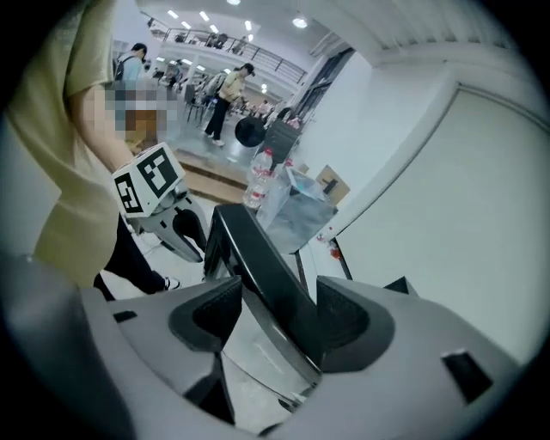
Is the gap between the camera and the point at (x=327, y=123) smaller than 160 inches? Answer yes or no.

Yes.

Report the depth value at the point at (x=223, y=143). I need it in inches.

Approximately 96.1 inches.

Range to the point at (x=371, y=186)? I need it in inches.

Approximately 38.9 inches.

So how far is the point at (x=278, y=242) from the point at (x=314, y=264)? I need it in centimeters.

Approximately 45.6 centimeters.

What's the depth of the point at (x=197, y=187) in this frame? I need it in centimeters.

Approximately 149.3 centimeters.

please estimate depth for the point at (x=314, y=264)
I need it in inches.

Approximately 50.7 inches.

